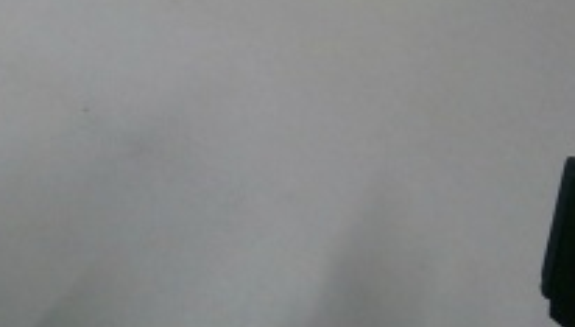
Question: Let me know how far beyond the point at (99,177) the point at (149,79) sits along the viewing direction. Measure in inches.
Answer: Approx. 0.9 inches.

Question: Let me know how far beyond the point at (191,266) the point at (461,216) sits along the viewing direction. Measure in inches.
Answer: Approx. 1.2 inches.

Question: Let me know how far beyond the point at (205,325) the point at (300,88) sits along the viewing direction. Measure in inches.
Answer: Approx. 1.9 inches.

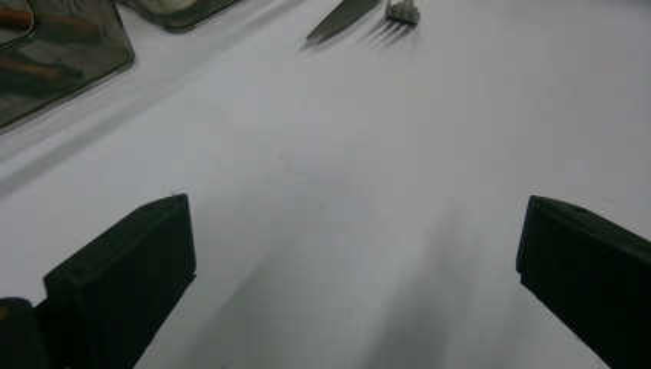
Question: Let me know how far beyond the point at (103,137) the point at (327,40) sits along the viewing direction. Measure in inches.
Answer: Approx. 2.3 inches.

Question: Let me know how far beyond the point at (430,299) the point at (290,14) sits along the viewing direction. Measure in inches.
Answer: Approx. 4.0 inches.

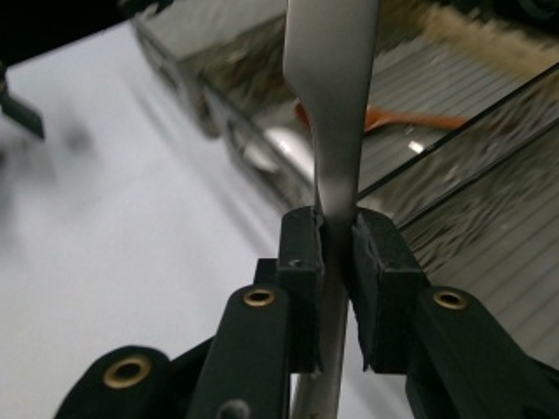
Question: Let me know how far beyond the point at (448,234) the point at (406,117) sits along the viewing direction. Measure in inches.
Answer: Approx. 3.7 inches.

